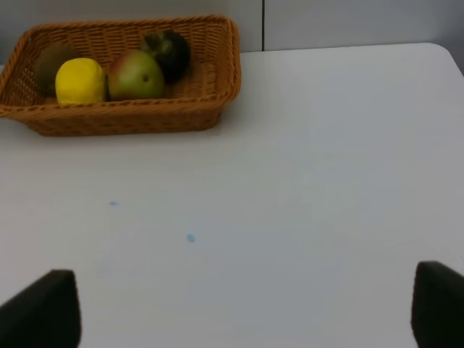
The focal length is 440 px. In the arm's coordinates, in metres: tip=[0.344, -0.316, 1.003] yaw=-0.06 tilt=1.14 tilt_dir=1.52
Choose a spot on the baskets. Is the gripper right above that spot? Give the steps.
Baskets: pixel (123, 116)
Spot straight below the gripper: below the image
Offset right in the image ≈ -0.123 m
Offset up in the image ≈ 0.343 m
Image right, in the arm's axes = (cos(yaw), sin(yaw)) = (cos(-0.06), sin(-0.06)) = (0.998, -0.060)
Image up, in the arm's axes = (-sin(yaw), cos(yaw)) = (0.060, 0.998)
Move = offset right × image right + offset up × image up = -0.123 × (0.998, -0.060) + 0.343 × (0.060, 0.998) = (-0.102, 0.350) m
New position = tip + move = (0.344, -0.316) + (-0.102, 0.350) = (0.242, 0.034) m
Distance to move = √((-0.102)² + 0.350²) = 0.365 m
Lined up (within 0.02 m)? 0.365 ≥ 0.02, so no
